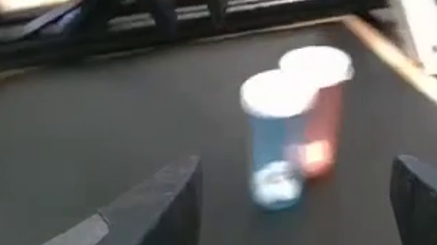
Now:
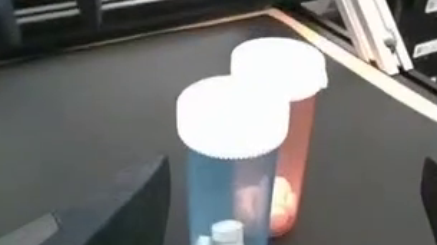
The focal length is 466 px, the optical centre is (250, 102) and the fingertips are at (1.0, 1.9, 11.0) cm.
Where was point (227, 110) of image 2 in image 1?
[275, 92]
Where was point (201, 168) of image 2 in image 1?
[261, 127]
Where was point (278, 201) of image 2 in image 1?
[313, 156]
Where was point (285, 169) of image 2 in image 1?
[319, 135]
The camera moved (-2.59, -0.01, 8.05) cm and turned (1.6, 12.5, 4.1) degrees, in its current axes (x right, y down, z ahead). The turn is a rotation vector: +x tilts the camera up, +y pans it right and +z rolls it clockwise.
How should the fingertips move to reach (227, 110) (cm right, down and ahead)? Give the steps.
Same point in image 1: (275, 92)
Lens distortion: small
With the camera's turn undone = (275, 92) rotated by (-1.6, -12.5, -4.1) degrees = (172, 107)
Disparity in x = 172 - 227 = -55 px
Pixels from centre = 172 - 250 = -78 px
Depth = (focal length * move right - pixels from centre * move ahead) / disparity = (466 * (-2.59) - (-78) * 8.05) / (-55) = (-1206.94 - (-627.9)) / (-55) = -579.04 / (-55) = 10.5 cm
Right of the camera = (x - centre x) * depth / focal length = (227 - 250) * 10.5 / 466 = -0.5 cm
Down from the camera = (y - centre y) * depth / focal length = (110 - 102) * 10.5 / 466 = 0.2 cm
Offset = (right, down, depth) - fingertips = (-0.5, 0.2, 10.5) - (1.0, 1.9, 11.0) = (-1.5, -1.7, -0.5) cm
Between the fingers? maybe
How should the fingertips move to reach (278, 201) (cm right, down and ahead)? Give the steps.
Same point in image 1: (313, 156)
Lens distortion: small
With the camera's turn undone = (313, 156) rotated by (-1.6, -12.5, -4.1) degrees = (215, 168)
Disparity in x = 215 - 278 = -63 px
Pixels from centre = 215 - 250 = -35 px
Depth = (focal length * move right - pixels from centre * move ahead) / disparity = (466 * (-2.59) - (-35) * 8.05) / (-63) = (-1206.94 - (-281.75)) / (-63) = -925.19 / (-63) = 14.7 cm
Right of the camera = (x - centre x) * depth / focal length = (278 - 250) * 14.7 / 466 = 0.9 cm
Down from the camera = (y - centre y) * depth / focal length = (201 - 102) * 14.7 / 466 = 3.1 cm
Offset = (right, down, depth) - fingertips = (0.9, 3.1, 14.7) - (1.0, 1.9, 11.0) = (-0.1, 1.2, 3.7) cm
Between the fingers? no
